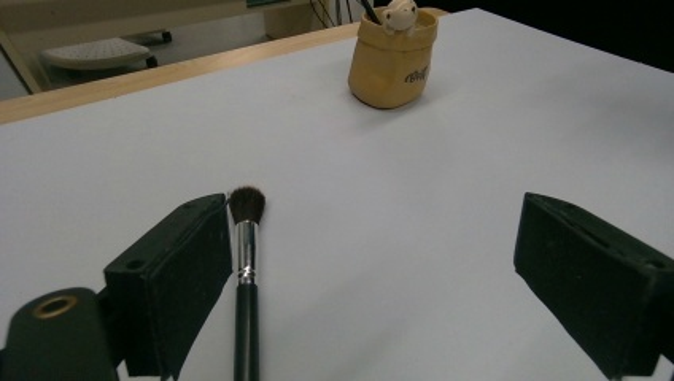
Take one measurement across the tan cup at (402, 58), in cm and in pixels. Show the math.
Real size ≈ 7.5 cm
Opposite edges: (355, 49), (430, 64)
Size in the image = √((430 - 355)² + (64 - 49)²) = 76 px
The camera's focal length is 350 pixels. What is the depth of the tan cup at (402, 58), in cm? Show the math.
Distance from the camera = focal length × real size / size in the image = 350 × 7.5 / 76 = 34.5 cm
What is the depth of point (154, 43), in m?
1.925
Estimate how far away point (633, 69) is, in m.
0.456
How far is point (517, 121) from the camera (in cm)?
34.8
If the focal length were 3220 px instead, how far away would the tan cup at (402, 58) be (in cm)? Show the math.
Distance from the camera = focal length × real size / size in the image = 3220 × 7.5 / 76 = 317.8 cm
